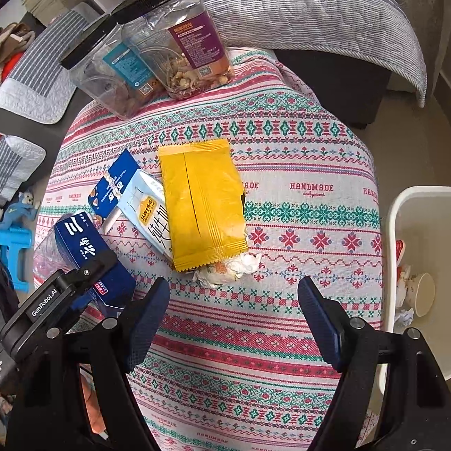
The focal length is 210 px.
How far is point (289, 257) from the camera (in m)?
0.184
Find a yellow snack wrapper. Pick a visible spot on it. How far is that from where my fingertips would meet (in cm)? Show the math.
Where the fingertips would meet: at (236, 285), depth ≈ 12.9 cm
Yellow snack wrapper: at (203, 185), depth ≈ 18.5 cm
Forward = object depth − fingertip depth = 18.5 − 12.9 = 5.6 cm
Right of the fingertips ≈ -2.9 cm
Down from the fingertips ≈ -7.3 cm
Straight-line distance = √(forward² + right² + down²) = √(5.6² + (-2.9)² + (-7.3)²) = 9.6 cm
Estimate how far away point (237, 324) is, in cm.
18.6
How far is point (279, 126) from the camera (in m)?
0.205
